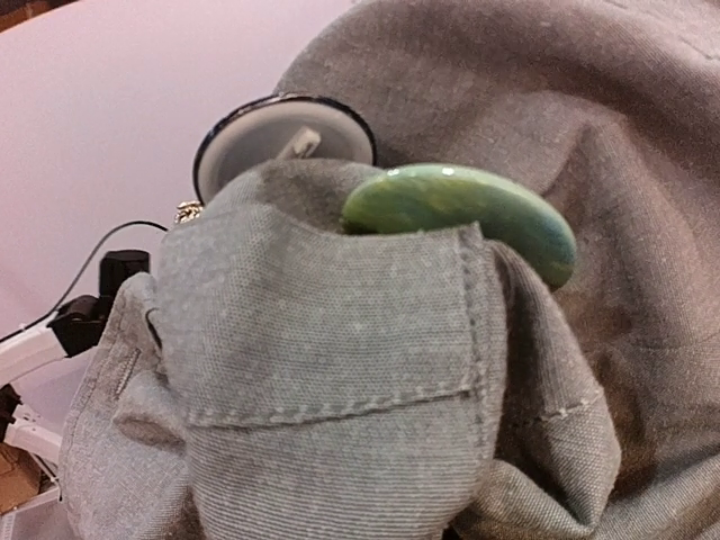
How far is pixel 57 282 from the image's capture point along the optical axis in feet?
1.803

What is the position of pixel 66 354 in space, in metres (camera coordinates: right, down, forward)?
(-0.403, 0.118, 0.409)

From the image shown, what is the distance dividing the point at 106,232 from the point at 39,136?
9.20 inches

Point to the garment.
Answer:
[336, 383]

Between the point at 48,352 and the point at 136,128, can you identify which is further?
the point at 136,128

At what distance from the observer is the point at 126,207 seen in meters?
0.588

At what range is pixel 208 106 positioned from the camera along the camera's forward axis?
2.036 feet

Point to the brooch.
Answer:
[461,213]

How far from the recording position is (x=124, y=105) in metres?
0.556

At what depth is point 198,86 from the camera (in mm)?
606

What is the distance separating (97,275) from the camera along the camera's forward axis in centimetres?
57.6

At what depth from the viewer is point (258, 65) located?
64.2 cm

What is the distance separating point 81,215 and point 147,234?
5.35 inches

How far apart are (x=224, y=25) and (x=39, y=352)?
644 mm

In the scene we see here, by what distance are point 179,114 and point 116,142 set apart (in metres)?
0.127

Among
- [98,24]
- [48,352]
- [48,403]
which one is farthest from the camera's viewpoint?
[48,403]

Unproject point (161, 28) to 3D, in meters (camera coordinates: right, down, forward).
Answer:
(-0.376, -0.450, 0.556)

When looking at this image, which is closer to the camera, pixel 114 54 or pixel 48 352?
pixel 48 352

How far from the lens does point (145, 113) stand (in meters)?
0.575
